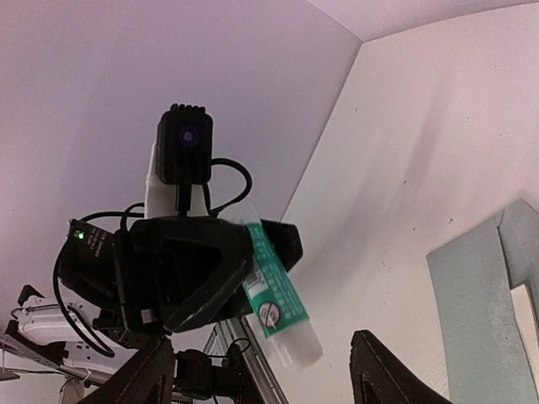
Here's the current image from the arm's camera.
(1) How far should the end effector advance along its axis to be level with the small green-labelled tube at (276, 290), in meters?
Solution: 0.02 meters
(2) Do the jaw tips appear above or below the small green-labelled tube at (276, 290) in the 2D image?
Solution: Below
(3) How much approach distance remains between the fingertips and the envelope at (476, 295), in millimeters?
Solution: 98 millimeters
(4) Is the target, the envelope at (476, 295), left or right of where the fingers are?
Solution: Right
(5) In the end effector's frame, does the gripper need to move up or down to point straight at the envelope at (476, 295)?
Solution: Down
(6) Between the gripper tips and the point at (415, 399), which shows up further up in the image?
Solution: The gripper tips
